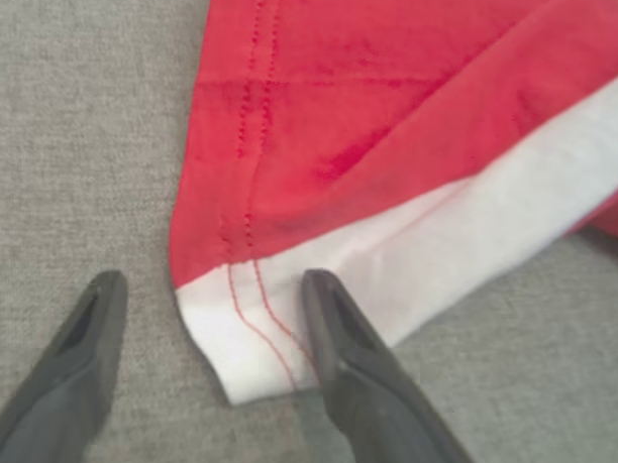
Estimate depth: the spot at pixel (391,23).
13.4 centimeters from the camera.
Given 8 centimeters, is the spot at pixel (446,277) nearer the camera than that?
No.
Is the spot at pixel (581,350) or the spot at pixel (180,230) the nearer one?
Looks like the spot at pixel (180,230).
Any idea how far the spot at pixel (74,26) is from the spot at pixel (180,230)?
Looks like 7.2 centimeters.
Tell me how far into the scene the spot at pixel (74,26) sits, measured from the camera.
That's 13.0 centimeters.
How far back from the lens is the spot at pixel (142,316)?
Its depth is about 9.4 centimeters.
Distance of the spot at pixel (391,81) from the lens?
Estimated at 13.3 centimeters.
